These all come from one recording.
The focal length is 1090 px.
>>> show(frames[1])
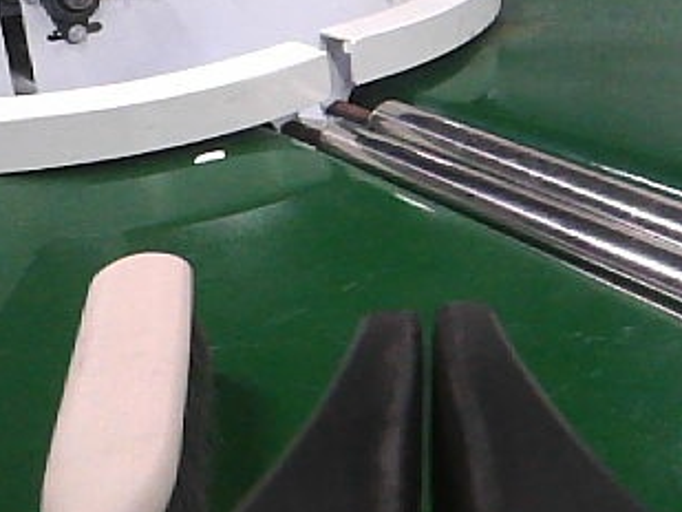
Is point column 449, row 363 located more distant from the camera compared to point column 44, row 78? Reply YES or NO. NO
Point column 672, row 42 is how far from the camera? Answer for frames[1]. Maybe 781 millimetres.
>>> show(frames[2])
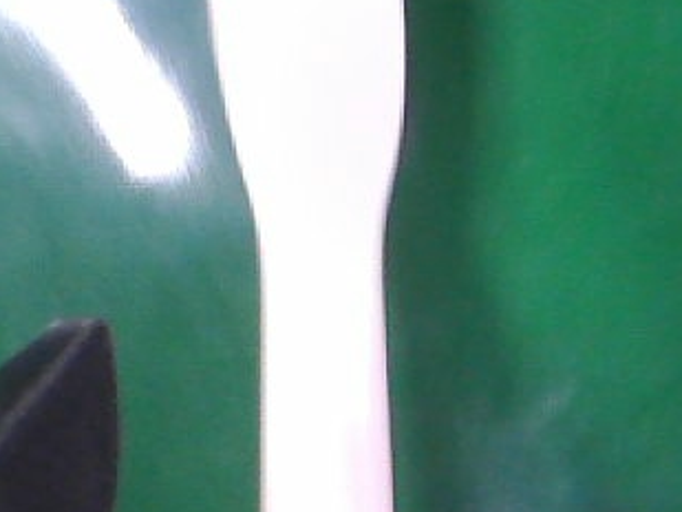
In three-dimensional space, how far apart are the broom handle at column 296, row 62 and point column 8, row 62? Best guess: 95 millimetres.
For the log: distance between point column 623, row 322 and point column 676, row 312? It's about 13 millimetres.
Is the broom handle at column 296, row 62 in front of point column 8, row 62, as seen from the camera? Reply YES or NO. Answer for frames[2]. YES
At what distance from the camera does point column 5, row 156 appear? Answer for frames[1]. I'd estimate 623 millimetres.
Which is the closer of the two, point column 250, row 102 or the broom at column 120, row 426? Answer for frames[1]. The broom at column 120, row 426 sits closer.
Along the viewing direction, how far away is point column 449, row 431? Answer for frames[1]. About 104 millimetres from the camera.
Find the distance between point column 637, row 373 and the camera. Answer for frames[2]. Point column 637, row 373 sits about 266 millimetres away.
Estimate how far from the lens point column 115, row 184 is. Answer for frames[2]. 265 millimetres.
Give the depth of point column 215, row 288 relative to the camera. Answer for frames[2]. About 268 millimetres from the camera.
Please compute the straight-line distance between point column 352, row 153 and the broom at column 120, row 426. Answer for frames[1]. Just about 339 millimetres.
